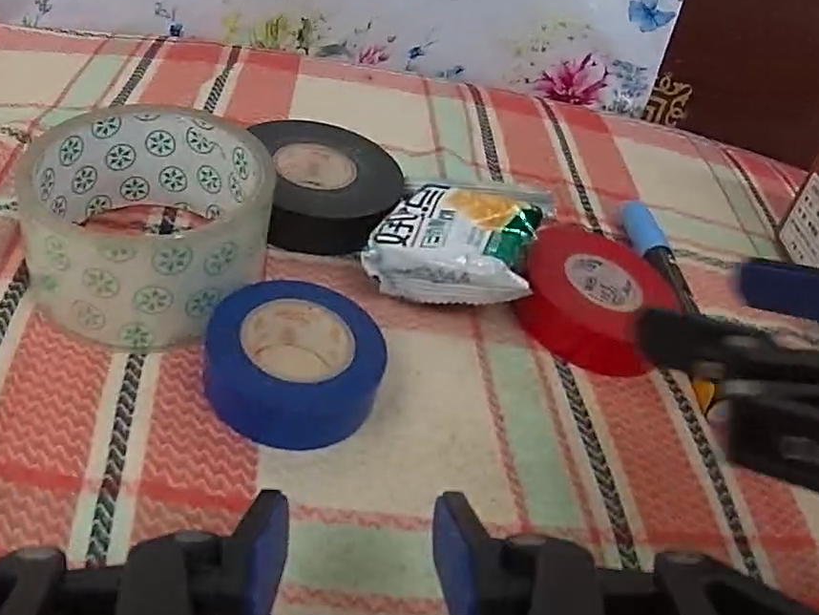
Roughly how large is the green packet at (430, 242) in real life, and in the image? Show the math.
Real size: about 5.8 cm
Edges: (368, 240), (526, 247)
Size in the image = sqrt((526 - 368)^2 + (247 - 240)^2) = 158 px
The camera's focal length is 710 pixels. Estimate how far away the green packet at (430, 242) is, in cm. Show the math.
Distance = focal length * real size / size in the image = 710 * 5.8 / 158 = 26.1 cm
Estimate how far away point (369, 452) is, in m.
0.213
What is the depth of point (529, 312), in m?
0.264
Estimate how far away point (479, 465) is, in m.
0.216
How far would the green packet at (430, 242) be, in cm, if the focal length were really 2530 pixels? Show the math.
Distance = focal length * real size / size in the image = 2530 * 5.8 / 158 = 92.9 cm
